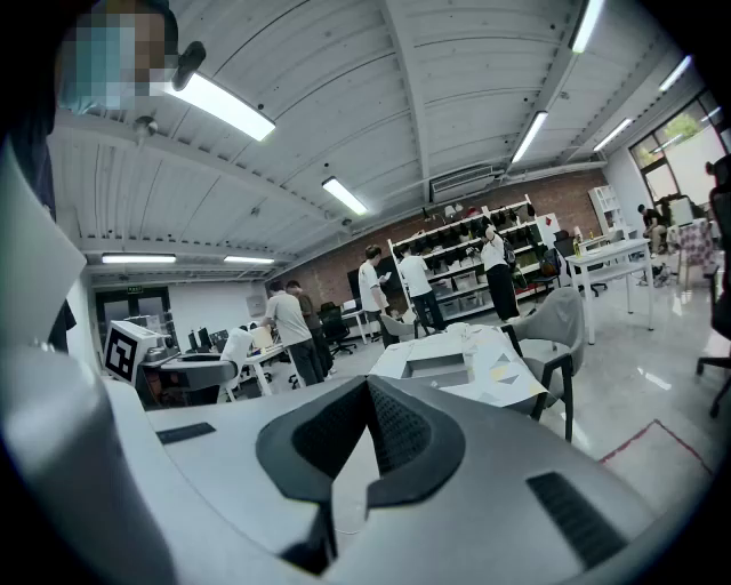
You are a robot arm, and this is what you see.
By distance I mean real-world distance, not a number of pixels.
> Calculate the distance from pixel (x=235, y=200) to pixel (x=328, y=179).
1.48 m
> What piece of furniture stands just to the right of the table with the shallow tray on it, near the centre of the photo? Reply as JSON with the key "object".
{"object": "chair"}
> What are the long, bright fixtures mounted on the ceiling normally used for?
They are used to light up the room.
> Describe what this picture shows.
A fisheye view past a gripper's dark jaws shows a bright workshop or office with several people standing around, tables, chairs and a loaded shelving rack against a brick wall.
> Taking pixel (x=490, y=359) as the reference, how far behind it is pixel (x=503, y=207) in depth?
2.06 m
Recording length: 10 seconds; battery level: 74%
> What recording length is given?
10 seconds
> Tell me if the box @ (x=436, y=369) is beyond 1.4 m from the camera.
nope
> How far is pixel (x=323, y=255) from where the picture was taken?
4.68 m
